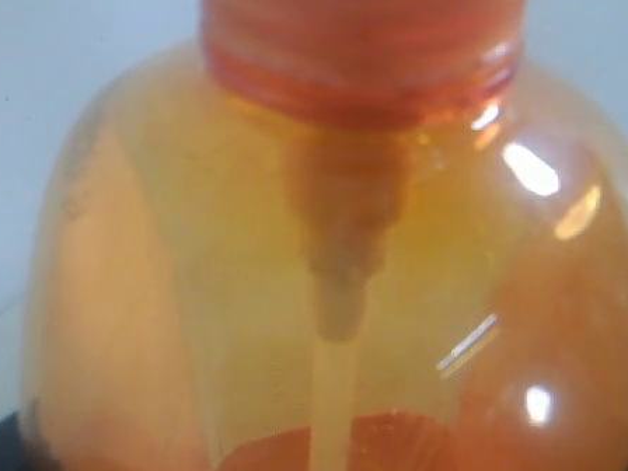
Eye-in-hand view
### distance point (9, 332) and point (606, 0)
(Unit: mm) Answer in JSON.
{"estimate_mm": 424}

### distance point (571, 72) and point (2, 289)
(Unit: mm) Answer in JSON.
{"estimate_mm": 367}

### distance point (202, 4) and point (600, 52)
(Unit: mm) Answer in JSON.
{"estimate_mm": 237}

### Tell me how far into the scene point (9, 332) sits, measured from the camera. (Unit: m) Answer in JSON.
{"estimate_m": 0.420}

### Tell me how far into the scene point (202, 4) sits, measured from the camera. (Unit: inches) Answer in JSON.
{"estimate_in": 16.2}

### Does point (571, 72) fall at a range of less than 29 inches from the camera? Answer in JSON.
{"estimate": true}

